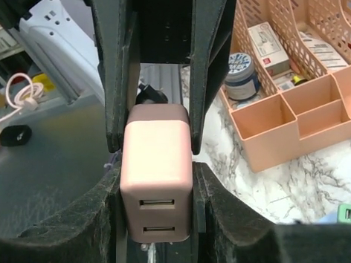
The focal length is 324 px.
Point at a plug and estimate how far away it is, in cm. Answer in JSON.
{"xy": [155, 170], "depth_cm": 10.9}
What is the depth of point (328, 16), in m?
0.625
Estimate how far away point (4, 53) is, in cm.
229.7
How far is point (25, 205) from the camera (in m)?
0.656
